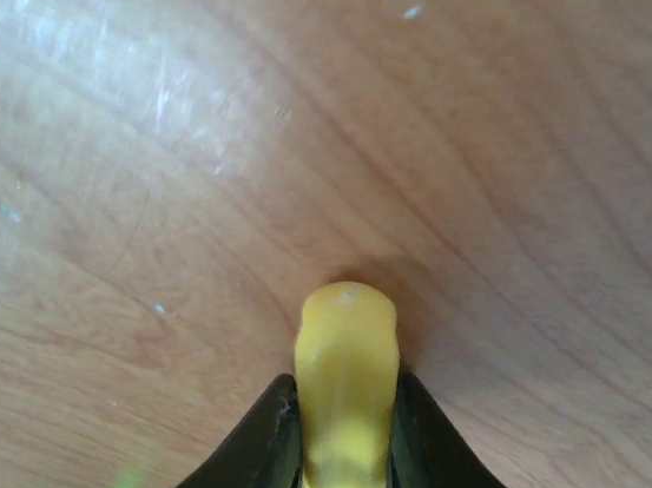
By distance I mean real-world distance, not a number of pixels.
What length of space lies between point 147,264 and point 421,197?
2.02 inches

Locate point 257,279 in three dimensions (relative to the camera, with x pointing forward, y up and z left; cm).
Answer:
(8.4, -0.6, 1.2)

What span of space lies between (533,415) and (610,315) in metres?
0.03

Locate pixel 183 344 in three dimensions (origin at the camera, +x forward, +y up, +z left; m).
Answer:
(0.098, -0.021, 0.030)

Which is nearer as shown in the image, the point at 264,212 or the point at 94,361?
the point at 264,212

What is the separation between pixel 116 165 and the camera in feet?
0.24

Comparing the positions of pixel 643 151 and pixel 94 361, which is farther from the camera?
pixel 94 361

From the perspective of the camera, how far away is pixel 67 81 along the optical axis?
6.7 cm

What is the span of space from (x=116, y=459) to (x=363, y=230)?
0.10m

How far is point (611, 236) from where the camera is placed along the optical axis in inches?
2.73

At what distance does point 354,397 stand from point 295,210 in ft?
0.11

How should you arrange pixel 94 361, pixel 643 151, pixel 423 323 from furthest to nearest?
pixel 94 361, pixel 423 323, pixel 643 151

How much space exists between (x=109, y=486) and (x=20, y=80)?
122 millimetres

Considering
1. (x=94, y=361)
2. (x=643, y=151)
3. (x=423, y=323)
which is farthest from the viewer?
(x=94, y=361)

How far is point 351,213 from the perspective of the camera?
74mm

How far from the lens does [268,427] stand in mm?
71

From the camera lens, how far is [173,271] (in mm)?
86

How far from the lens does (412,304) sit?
0.08 m

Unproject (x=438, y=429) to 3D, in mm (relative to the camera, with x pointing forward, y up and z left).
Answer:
(70, -28, -17)

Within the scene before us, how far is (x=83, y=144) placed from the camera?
0.07 metres

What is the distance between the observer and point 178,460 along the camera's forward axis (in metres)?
0.13

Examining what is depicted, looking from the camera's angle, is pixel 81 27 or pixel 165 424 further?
pixel 165 424
